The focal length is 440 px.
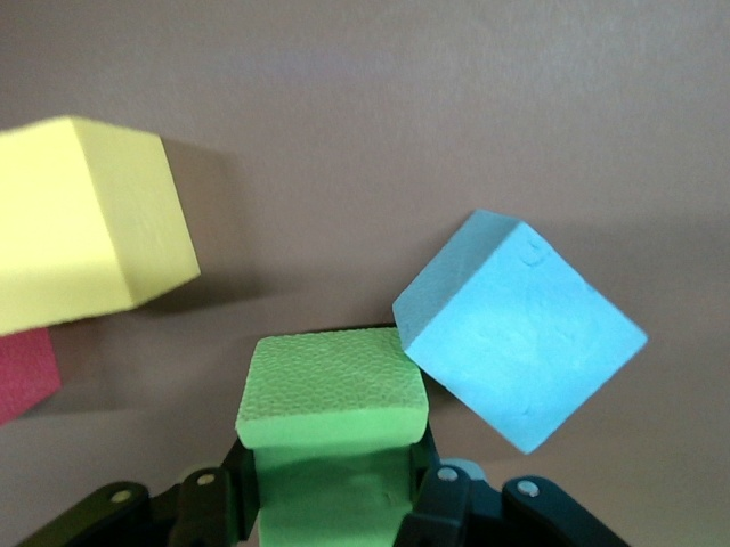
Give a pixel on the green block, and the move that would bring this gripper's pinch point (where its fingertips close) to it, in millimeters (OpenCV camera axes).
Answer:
(332, 393), offset (0, -23, -29)

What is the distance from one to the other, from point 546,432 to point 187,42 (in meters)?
0.207

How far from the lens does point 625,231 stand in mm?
197

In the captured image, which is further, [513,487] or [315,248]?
[315,248]

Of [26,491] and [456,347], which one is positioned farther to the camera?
[26,491]

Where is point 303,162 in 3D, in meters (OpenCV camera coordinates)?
(-0.028, -0.050, 0.194)

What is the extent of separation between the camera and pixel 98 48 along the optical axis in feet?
0.608

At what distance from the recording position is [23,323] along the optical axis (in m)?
0.145

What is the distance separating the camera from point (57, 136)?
13.4 centimetres

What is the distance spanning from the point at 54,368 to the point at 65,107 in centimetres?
12.2

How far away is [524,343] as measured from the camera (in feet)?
0.474

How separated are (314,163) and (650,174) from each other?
148 mm

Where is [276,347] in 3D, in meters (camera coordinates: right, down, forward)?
(-0.035, 0.028, 0.170)

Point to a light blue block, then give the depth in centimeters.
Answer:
(519, 325), 14.3 centimeters

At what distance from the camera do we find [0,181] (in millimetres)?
136

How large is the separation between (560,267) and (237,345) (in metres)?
0.147

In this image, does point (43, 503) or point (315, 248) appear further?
point (43, 503)

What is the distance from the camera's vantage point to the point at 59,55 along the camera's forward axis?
0.186 metres

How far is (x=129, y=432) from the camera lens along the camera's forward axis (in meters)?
0.221
